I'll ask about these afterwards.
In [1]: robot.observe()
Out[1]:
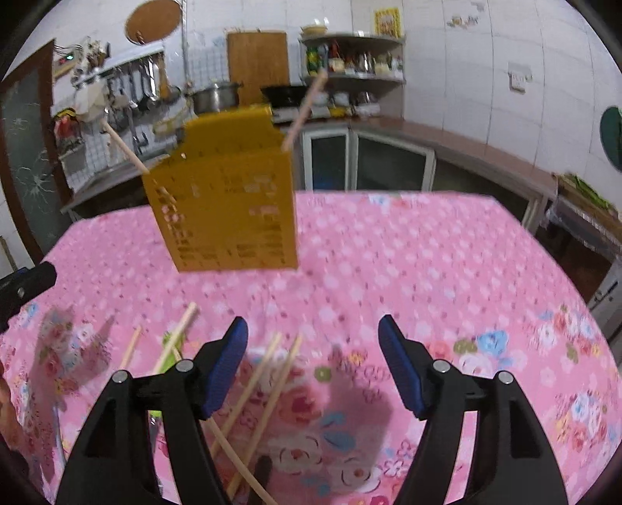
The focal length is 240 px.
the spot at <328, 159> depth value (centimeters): 127.1
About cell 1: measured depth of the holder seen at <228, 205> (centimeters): 21.4
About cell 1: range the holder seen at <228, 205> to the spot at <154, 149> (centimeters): 128.4
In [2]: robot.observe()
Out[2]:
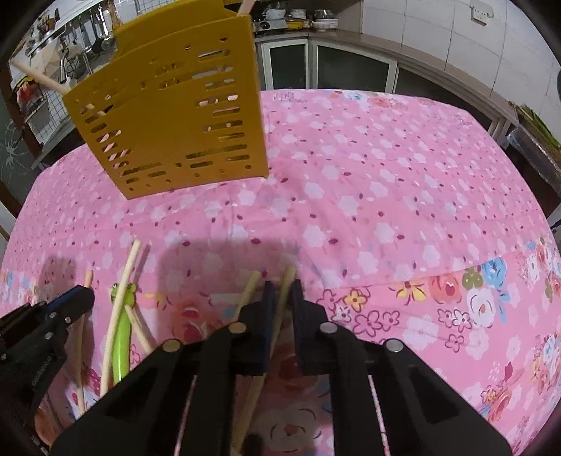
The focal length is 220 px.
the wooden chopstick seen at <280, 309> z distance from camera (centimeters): 11.7
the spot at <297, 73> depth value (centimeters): 101.0
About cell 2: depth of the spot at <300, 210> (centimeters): 15.6
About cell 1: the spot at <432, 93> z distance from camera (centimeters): 116.6
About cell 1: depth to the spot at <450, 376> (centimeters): 6.5
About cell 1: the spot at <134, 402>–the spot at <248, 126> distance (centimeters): 26.5
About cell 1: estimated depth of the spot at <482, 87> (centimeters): 86.4
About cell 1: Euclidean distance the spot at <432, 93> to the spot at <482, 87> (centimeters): 37.3
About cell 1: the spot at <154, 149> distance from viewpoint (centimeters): 104.3
